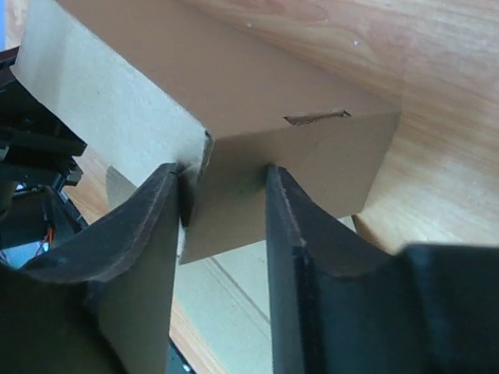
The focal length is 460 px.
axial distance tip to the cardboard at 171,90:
0.9 in
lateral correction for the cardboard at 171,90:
left: 0.4 in
